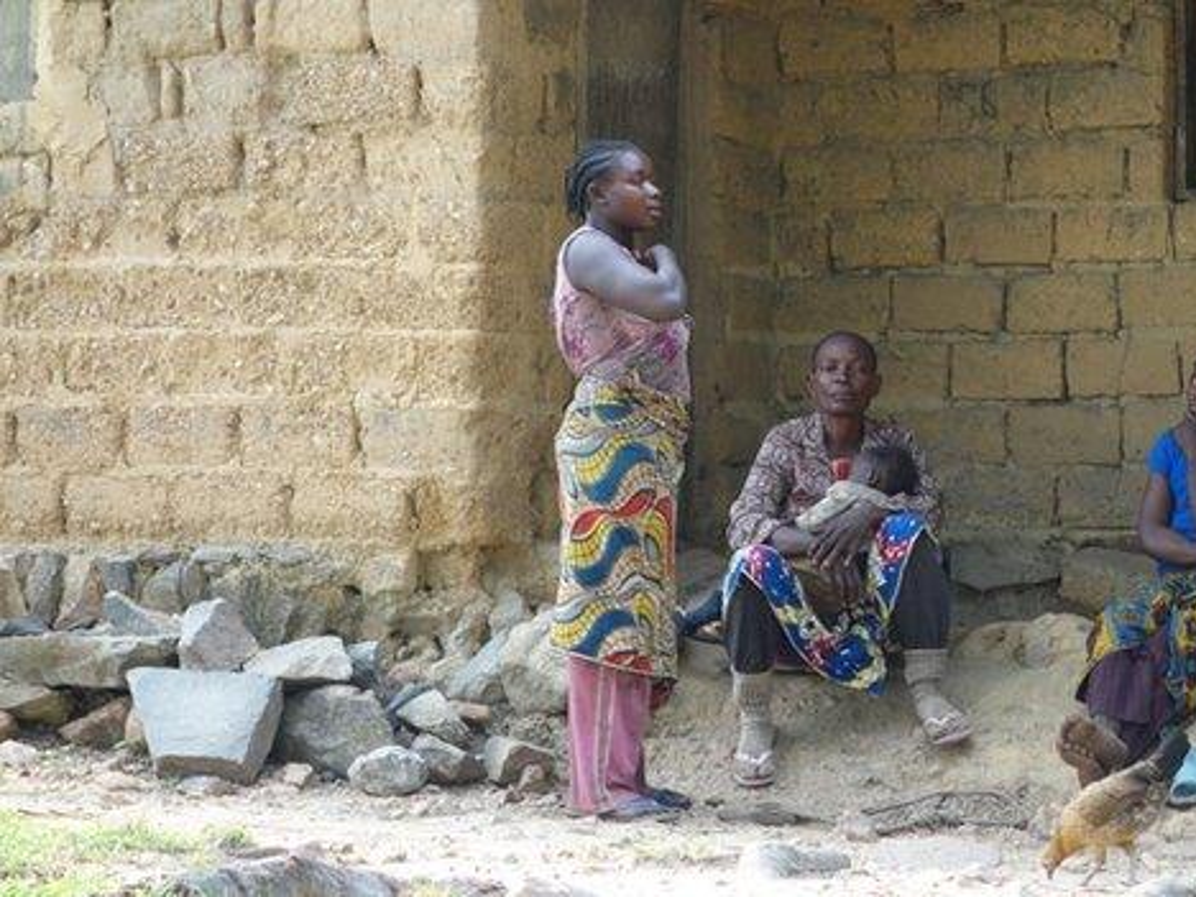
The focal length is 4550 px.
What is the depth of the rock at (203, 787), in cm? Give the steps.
Edges: (175, 786), (239, 786)
Physical size ≈ 17.5 cm
Size in pixels = 239 - 175 = 64 px
Depth = focal length × physical size / size in pixels = 4550 × 17.5 / 64 = 1244.1 cm
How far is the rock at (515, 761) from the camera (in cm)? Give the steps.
Edges: (481, 759), (552, 759)
Physical size ≈ 20.0 cm
Size in pixels = 552 - 481 = 71 px
Depth = focal length × physical size / size in pixels = 4550 × 20.0 / 71 = 1281.7 cm
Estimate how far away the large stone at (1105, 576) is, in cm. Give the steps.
Edges: (1059, 576), (1151, 576)
Physical size ≈ 29.2 cm
Size in pixels = 1151 - 1059 = 92 px
Depth = focal length × physical size / size in pixels = 4550 × 29.2 / 92 = 1444.1 cm
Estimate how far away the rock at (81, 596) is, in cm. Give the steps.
Edges: (88, 554), (74, 629)
Physical size ≈ 23.3 cm
Size in pixels = √((88 - 74)² + (629 - 554)²) = 76 px
Depth = focal length × physical size / size in pixels = 4550 × 23.3 / 76 = 1394.9 cm
